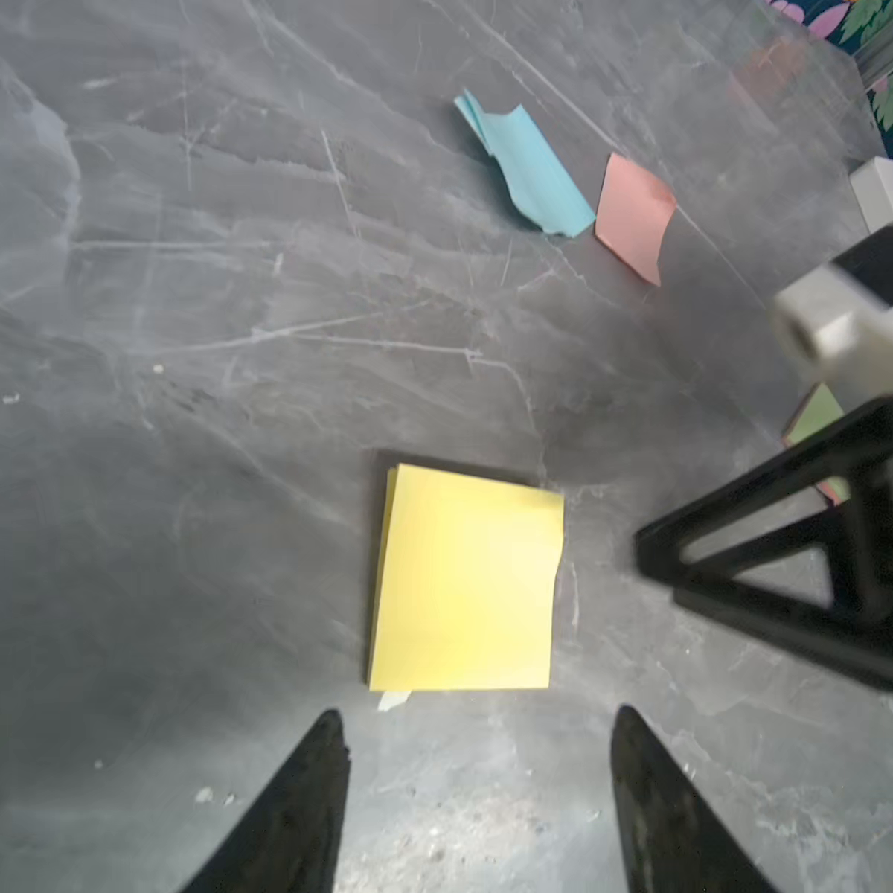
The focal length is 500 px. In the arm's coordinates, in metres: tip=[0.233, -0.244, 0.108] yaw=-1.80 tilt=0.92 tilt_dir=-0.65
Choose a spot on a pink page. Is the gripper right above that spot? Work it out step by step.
Pink page: at (637, 213)
Going straight down, the gripper lands at: (358, 689)
Gap right in the picture ≈ 0.154 m
Gap up in the picture ≈ 0.257 m
Picture right, in the arm's axes = (cos(yaw), sin(yaw)) = (cos(-1.80), sin(-1.80)) = (-0.227, -0.974)
Picture up, in the arm's axes = (-sin(yaw), cos(yaw)) = (0.974, -0.227)
Move = gap right * picture right + gap up * picture up = 0.154 * (-0.227, -0.974) + 0.257 * (0.974, -0.227) = (0.215, -0.208) m
Goal = tip + move = (0.233, -0.244) + (0.215, -0.208) = (0.448, -0.452) m
Distance to move = sqrt(0.215^2 + (-0.208)^2) = 0.299 m
Lined up (within 0.02 m)? 0.299 >= 0.02, so no
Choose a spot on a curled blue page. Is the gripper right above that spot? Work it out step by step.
Curled blue page: at (527, 173)
Going straight down, the gripper lands at: (358, 689)
Gap right in the picture ≈ 0.071 m
Gap up in the picture ≈ 0.246 m
Picture right, in the arm's axes = (cos(yaw), sin(yaw)) = (cos(-1.80), sin(-1.80)) = (-0.227, -0.974)
Picture up, in the arm's axes = (-sin(yaw), cos(yaw)) = (0.974, -0.227)
Move = gap right * picture right + gap up * picture up = 0.071 * (-0.227, -0.974) + 0.246 * (0.974, -0.227) = (0.223, -0.125) m
Goal = tip + move = (0.233, -0.244) + (0.223, -0.125) = (0.456, -0.369) m
Distance to move = sqrt(0.223^2 + (-0.125)^2) = 0.256 m
Lined up (within 0.02 m)? 0.256 >= 0.02, so no
